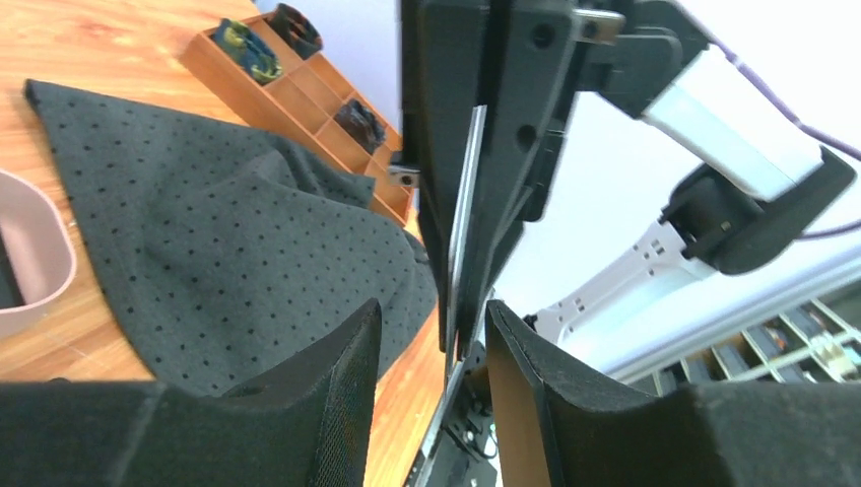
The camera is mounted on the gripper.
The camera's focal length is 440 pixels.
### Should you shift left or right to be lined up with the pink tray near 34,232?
left

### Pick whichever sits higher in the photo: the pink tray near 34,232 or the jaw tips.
the pink tray near 34,232

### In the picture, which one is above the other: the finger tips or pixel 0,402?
the finger tips

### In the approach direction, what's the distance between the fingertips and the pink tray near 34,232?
approximately 4.0 inches

